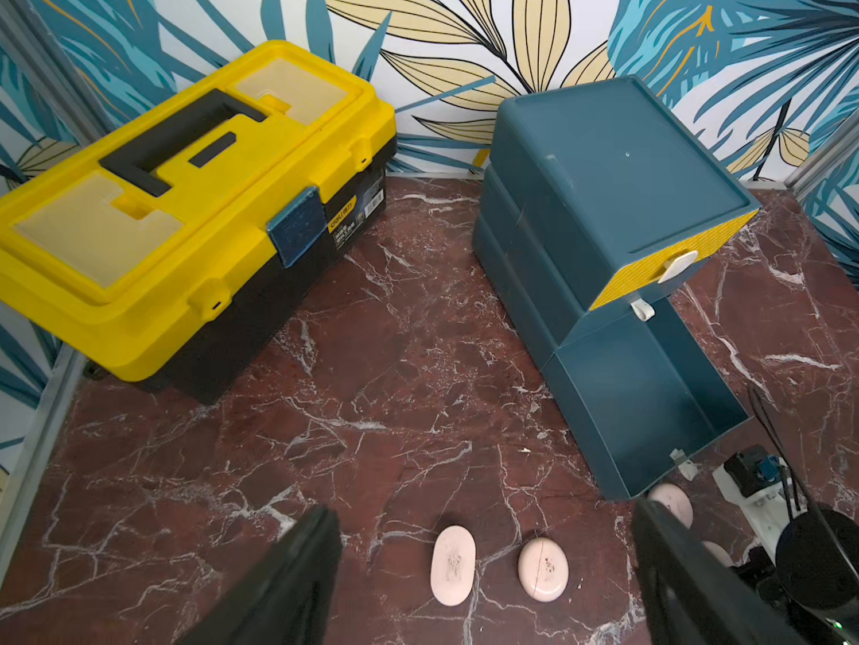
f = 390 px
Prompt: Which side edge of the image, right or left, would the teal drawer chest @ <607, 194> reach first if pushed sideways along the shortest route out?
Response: right

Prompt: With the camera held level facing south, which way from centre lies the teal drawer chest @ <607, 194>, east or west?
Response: west

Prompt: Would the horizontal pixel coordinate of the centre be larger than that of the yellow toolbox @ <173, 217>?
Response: yes

